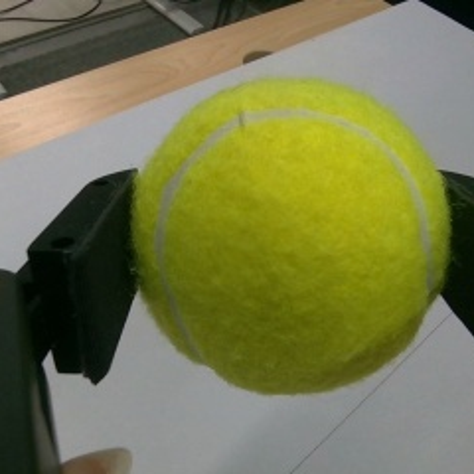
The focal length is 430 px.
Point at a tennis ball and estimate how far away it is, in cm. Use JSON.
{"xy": [289, 212], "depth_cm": 7.7}
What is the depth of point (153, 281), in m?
0.09
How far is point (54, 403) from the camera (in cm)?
22.8
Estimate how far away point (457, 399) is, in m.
0.25
